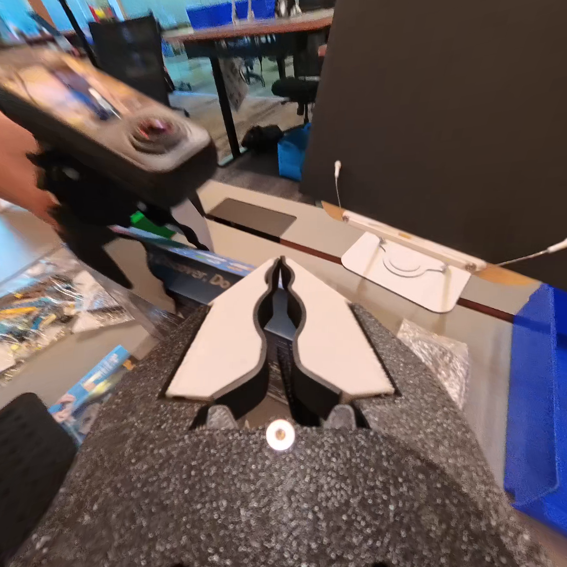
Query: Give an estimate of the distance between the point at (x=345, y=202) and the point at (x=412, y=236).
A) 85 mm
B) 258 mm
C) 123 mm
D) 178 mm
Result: C
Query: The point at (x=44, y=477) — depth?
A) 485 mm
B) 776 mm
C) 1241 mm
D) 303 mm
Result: D
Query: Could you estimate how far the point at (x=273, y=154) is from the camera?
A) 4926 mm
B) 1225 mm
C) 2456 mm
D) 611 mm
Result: C
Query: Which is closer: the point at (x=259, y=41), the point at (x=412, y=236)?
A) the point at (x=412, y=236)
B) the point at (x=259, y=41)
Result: A
